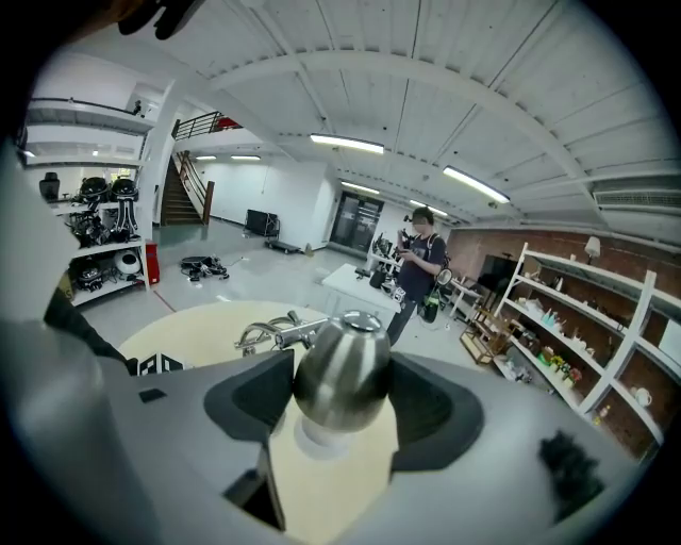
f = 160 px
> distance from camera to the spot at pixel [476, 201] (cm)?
321.2 centimeters
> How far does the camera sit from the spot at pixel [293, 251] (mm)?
4649 millimeters
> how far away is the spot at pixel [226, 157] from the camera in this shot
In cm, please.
406.3 centimeters
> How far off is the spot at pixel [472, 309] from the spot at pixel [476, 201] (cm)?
275.1 centimeters
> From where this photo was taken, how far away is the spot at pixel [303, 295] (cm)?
249.2 centimeters
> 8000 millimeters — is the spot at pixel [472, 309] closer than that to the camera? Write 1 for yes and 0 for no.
1
